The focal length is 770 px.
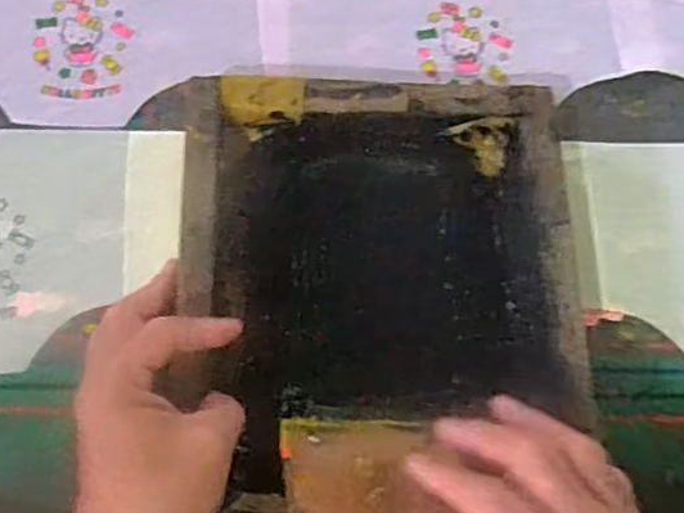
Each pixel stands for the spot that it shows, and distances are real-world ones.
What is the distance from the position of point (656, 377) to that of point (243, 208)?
0.292 meters

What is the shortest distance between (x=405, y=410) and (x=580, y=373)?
0.106 meters

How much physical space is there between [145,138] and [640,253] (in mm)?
358

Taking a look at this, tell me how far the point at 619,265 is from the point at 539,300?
0.092 meters

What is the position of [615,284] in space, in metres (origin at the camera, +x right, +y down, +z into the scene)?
(0.181, 0.015, 0.579)

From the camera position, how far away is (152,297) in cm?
46.5

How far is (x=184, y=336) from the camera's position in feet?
1.412

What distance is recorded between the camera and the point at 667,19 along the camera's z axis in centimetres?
64.0

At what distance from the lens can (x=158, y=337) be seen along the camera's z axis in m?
0.420

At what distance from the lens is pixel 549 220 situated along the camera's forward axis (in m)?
0.530

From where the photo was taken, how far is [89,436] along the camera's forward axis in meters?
0.399

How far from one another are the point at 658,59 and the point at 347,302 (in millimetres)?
312

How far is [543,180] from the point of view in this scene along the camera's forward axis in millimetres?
534

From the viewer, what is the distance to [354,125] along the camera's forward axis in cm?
56.1

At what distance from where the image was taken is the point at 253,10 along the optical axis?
0.576 metres

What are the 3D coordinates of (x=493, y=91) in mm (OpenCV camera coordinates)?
(99, -115, 546)

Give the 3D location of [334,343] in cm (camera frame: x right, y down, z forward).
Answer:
(-0.9, 5.6, 53.5)
